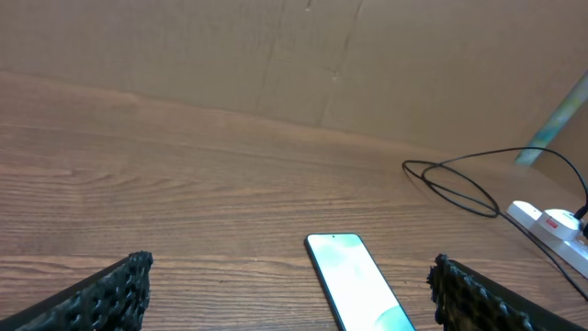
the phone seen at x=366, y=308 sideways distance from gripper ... Right 70 mm.
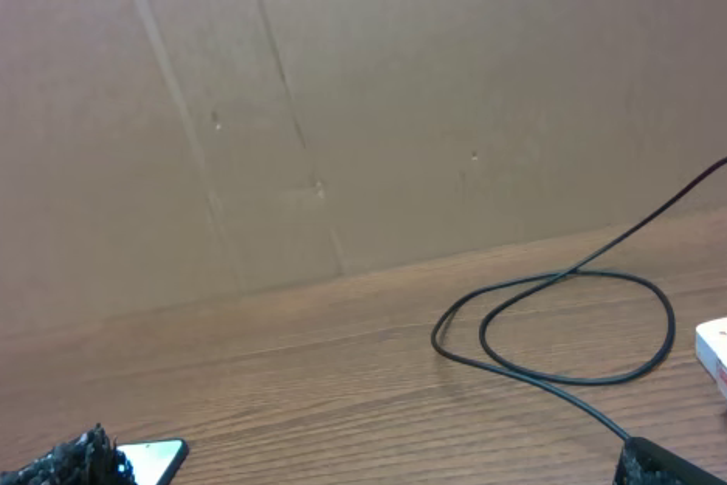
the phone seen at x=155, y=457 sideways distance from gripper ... Left 178 mm.
